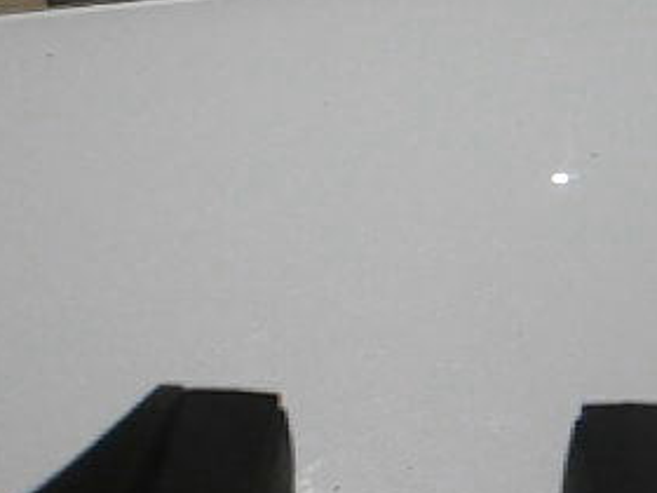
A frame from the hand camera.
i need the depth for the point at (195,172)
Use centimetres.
67.1 centimetres.
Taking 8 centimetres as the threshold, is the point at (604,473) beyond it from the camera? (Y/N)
Y.
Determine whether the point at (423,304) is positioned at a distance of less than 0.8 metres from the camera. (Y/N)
Y.
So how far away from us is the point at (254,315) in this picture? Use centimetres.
56.7 centimetres.
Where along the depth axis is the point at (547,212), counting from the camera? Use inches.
23.4 inches.
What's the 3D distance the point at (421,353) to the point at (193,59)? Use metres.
0.327 metres.
